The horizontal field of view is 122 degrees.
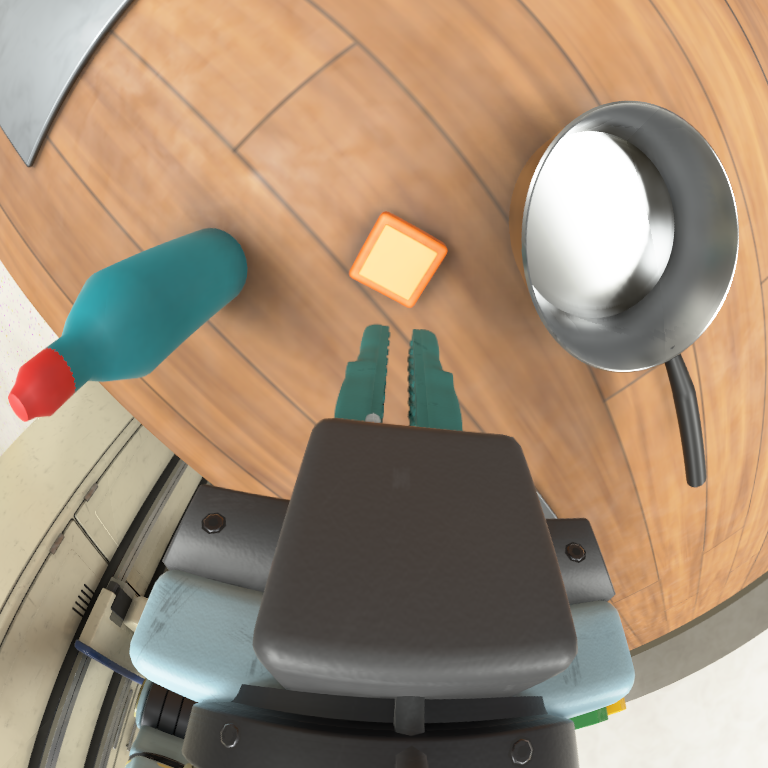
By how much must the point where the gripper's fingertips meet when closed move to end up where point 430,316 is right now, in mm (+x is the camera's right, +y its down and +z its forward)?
(29, -34, 108)

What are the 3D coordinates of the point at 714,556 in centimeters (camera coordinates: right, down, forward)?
(78.6, 41.0, 52.3)

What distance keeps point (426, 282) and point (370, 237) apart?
0.049m

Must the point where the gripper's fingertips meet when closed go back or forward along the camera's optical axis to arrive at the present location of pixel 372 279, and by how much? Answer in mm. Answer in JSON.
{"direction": "forward", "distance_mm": 69}

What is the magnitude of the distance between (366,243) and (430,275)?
0.049 meters

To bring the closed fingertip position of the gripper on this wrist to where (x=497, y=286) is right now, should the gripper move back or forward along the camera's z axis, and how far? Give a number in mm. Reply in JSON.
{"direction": "forward", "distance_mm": 91}

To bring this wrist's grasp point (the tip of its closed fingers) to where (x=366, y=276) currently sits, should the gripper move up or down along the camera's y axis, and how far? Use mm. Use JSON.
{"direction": "up", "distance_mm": 54}

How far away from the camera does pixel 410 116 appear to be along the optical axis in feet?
0.643

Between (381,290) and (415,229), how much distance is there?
0.049m

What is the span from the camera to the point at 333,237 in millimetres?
246

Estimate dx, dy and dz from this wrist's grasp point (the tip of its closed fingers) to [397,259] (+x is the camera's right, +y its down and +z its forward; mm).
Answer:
(2, -63, 61)

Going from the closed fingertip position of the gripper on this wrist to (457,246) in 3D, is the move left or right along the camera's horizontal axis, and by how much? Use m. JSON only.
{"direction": "right", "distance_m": 0.046}

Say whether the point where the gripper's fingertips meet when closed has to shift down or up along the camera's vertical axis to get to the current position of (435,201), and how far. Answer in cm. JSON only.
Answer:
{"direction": "up", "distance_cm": 10.9}

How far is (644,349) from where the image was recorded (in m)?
0.220

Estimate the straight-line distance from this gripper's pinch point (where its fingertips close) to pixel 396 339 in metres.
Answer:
0.121

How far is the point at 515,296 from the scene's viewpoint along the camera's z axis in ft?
0.859

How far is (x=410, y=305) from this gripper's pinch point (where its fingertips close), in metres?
0.090

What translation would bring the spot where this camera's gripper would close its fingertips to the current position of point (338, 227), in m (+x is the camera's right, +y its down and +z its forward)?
(-0.040, -0.094, 0.074)

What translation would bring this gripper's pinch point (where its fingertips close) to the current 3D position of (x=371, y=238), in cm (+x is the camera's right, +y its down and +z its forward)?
(-1.5, -7.7, 5.7)

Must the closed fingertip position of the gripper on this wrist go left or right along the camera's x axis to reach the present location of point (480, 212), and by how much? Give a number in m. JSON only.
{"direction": "right", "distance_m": 0.062}
